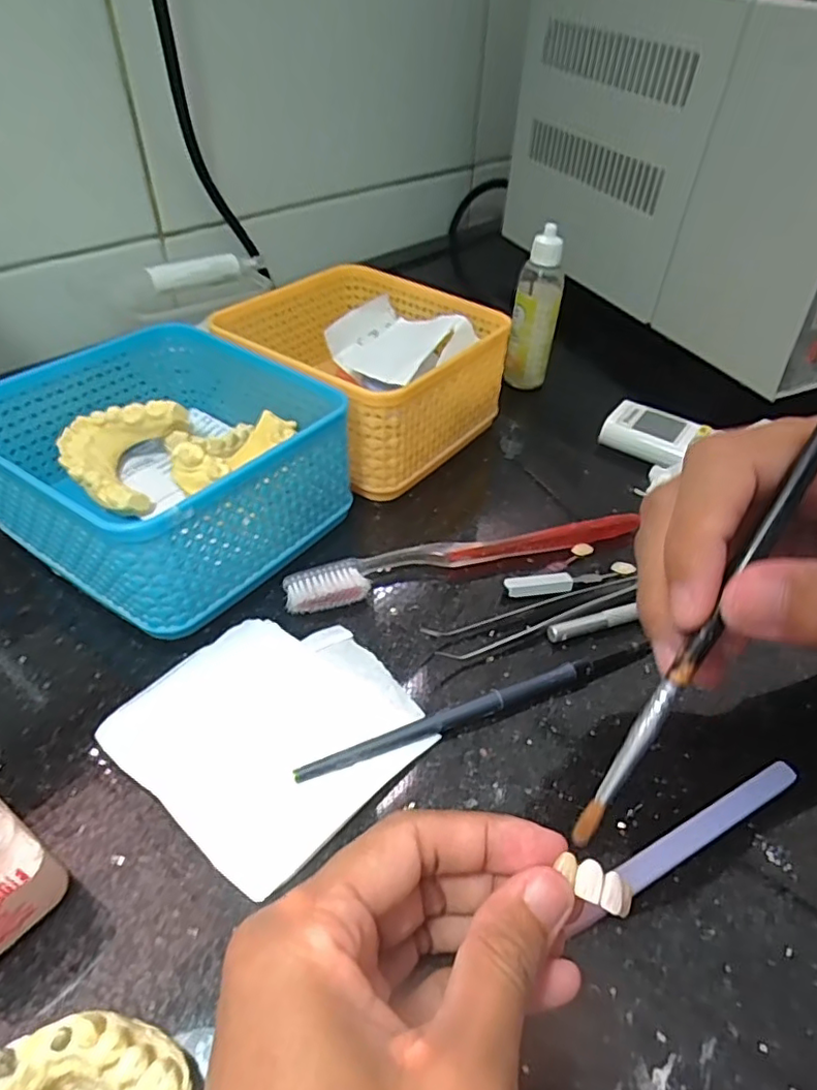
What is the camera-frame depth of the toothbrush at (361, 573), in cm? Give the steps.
Opposite edges: (285, 596), (638, 518)
True span parallel to the image plane: about 17.8 cm
Span in the image = sqrt((638 - 285)^2 + (596 - 518)^2) = 362 px
Focal length: about 610 px
Depth = focal length * true span / span in the image = 610 * 17.8 / 362 = 30.0 cm
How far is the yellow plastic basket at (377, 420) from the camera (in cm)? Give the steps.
Opposite edges: (269, 290), (433, 472)
True span parallel to the image plane: about 14.4 cm
Span in the image = sqrt((433 - 269)^2 + (472 - 290)^2) = 245 px
Depth = focal length * true span / span in the image = 610 * 14.4 / 245 = 35.9 cm
